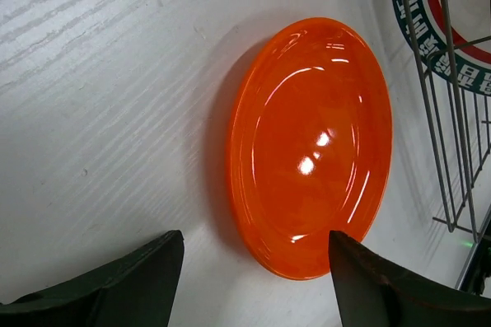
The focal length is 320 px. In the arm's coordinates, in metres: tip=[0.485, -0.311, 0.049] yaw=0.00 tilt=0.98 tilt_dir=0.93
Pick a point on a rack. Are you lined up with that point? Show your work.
Rack: at (471, 121)
Spot straight below the gripper: (238, 232)
Offset right in the image: about 0.359 m
Offset up in the image: about 0.072 m
Image right, in the arm's axes = (cos(yaw), sin(yaw)) = (cos(0.00), sin(0.00)) = (1.000, 0.000)
Image up, in the arm's axes = (-sin(yaw), cos(yaw)) = (0.000, 1.000)
Move = offset right * image right + offset up * image up = 0.359 * (1.000, 0.000) + 0.072 * (0.000, 1.000) = (0.359, 0.072) m
Goal = tip + move = (0.485, -0.311) + (0.359, 0.072) = (0.844, -0.239) m
Distance to move = sqrt(0.359^2 + 0.072^2) = 0.366 m
Lined up (within 0.02 m)? 0.366 >= 0.02, so no
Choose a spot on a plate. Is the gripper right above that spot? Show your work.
Plate: at (310, 137)
Spot straight below the gripper: (238, 232)
Offset right in the image: about 0.059 m
Offset up in the image: about 0.046 m
Image right, in the arm's axes = (cos(yaw), sin(yaw)) = (cos(0.00), sin(0.00)) = (1.000, 0.000)
Image up, in the arm's axes = (-sin(yaw), cos(yaw)) = (0.000, 1.000)
Move = offset right * image right + offset up * image up = 0.059 * (1.000, 0.000) + 0.046 * (0.000, 1.000) = (0.059, 0.046) m
Goal = tip + move = (0.485, -0.311) + (0.059, 0.046) = (0.544, -0.265) m
Distance to move = sqrt(0.059^2 + 0.046^2) = 0.075 m
Lined up (within 0.02 m)? 0.075 >= 0.02, so no
